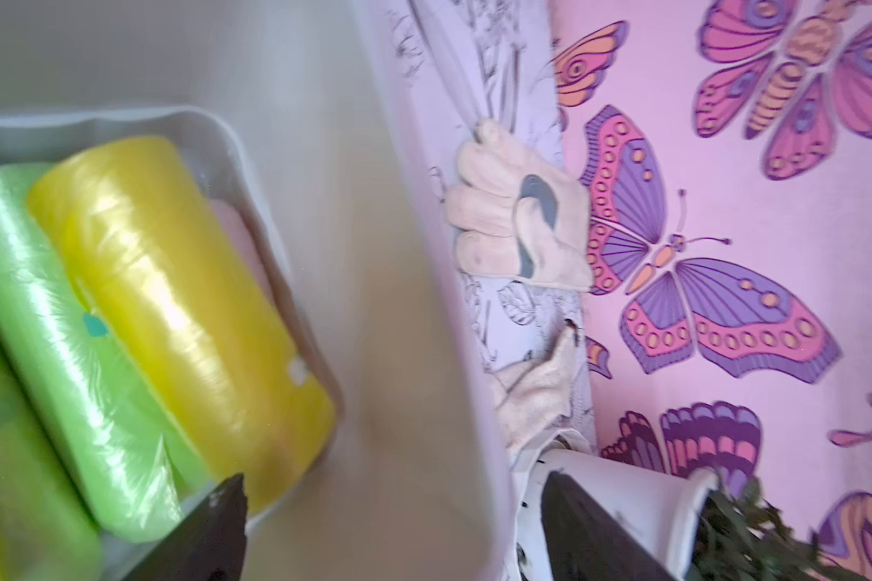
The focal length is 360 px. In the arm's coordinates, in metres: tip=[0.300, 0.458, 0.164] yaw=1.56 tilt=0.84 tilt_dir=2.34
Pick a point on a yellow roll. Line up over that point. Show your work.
Yellow roll: at (178, 310)
Spot straight below the gripper: (296, 437)
Offset right in the picture: about -0.045 m
Offset up in the picture: about 0.047 m
Picture right, in the arm's axes = (cos(yaw), sin(yaw)) = (cos(1.56), sin(1.56)) = (0.011, 1.000)
Picture up, in the arm's axes = (-sin(yaw), cos(yaw)) = (-1.000, 0.011)
Move = offset right * picture right + offset up * picture up = -0.045 * (0.011, 1.000) + 0.047 * (-1.000, 0.011) = (-0.047, -0.044) m
Goal = tip + move = (0.300, 0.458) + (-0.047, -0.044) = (0.253, 0.414) m
Length of the move = sqrt((-0.047)^2 + (-0.044)^2) = 0.064 m
Lined up to begin with (within 0.02 m)? 0.064 >= 0.02, so no
